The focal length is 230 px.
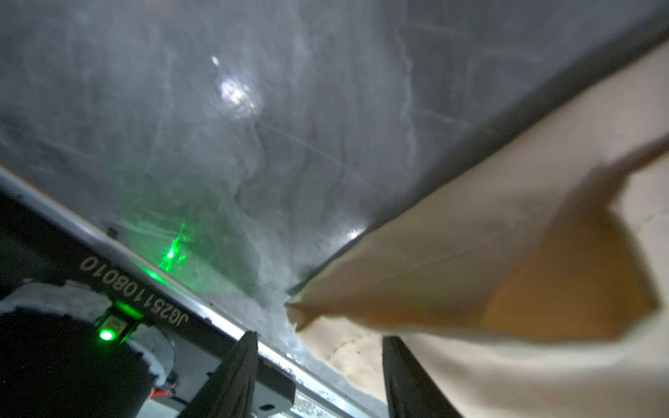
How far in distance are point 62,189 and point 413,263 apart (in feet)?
0.40

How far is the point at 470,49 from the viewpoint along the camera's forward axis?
2.06 inches

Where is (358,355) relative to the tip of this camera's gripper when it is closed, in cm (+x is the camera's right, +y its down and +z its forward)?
(1.7, 0.7, 0.6)

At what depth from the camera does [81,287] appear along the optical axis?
0.296 feet

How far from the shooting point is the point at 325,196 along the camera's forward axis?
0.07 m

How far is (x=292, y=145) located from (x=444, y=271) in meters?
0.06

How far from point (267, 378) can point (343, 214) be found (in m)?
0.10

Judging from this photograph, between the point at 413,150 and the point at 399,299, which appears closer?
the point at 413,150

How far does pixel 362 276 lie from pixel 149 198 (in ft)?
0.26

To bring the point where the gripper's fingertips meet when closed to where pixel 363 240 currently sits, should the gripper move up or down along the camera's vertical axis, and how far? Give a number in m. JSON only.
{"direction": "up", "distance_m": 0.041}

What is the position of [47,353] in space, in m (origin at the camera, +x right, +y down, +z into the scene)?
(-0.094, 0.045, 0.080)

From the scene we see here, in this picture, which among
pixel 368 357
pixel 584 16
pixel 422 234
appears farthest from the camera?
pixel 368 357

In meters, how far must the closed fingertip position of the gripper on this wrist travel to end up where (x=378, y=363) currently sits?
0.03

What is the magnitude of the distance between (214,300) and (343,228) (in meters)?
0.07

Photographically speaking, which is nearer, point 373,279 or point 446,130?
point 446,130

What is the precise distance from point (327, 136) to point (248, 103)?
2.2 centimetres

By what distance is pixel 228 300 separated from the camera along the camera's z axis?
0.10 meters

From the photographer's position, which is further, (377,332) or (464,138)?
(377,332)

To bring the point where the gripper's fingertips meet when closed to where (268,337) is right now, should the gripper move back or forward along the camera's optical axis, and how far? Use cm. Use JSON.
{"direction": "forward", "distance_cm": 2.3}

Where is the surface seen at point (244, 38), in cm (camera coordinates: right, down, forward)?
(-1.8, -3.7, 5.4)

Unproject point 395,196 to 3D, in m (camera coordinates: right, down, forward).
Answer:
(0.023, -0.004, 0.072)

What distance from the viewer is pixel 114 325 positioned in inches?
3.64

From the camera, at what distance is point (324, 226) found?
8.0 cm

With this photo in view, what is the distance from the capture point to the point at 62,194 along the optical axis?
0.264 feet

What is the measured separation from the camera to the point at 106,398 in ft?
0.27

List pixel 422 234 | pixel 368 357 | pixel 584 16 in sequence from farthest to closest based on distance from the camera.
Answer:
pixel 368 357 → pixel 422 234 → pixel 584 16

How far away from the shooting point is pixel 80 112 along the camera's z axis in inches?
2.58
